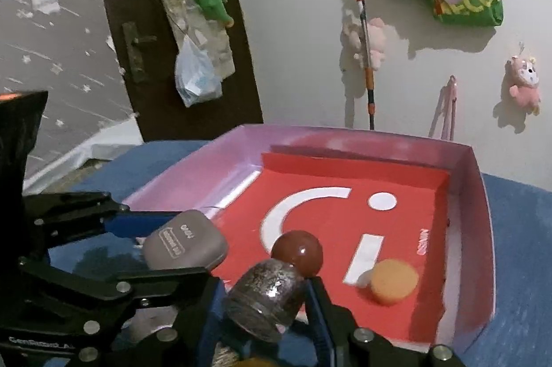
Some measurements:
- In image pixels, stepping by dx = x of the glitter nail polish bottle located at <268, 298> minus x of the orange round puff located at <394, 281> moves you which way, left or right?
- Left.
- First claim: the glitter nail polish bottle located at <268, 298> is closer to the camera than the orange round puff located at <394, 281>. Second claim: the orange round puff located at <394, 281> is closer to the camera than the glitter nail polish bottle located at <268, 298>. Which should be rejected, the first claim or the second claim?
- The second claim.
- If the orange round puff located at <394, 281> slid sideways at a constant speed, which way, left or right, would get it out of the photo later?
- Left.
